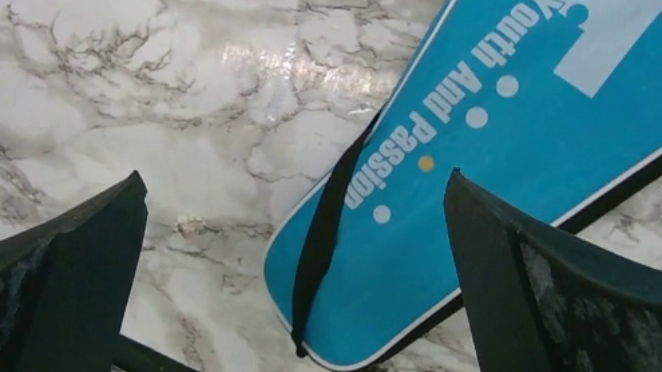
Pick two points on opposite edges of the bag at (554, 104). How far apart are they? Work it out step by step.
Actual span ≈ 14.5 cm
Edges: (436, 20), (653, 176)
Span in pixels = √((653 - 436)² + (176 - 20)²) = 267 px
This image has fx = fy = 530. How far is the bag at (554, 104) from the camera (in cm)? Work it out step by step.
Distance from the camera = focal length × actual span / span in pixels = 530 × 14.5 / 267 = 28.8 cm
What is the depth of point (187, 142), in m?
0.391
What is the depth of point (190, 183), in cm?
38.8
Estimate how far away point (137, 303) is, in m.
0.394
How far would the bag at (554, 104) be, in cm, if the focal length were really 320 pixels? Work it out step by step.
Distance from the camera = focal length × actual span / span in pixels = 320 × 14.5 / 267 = 17.4 cm
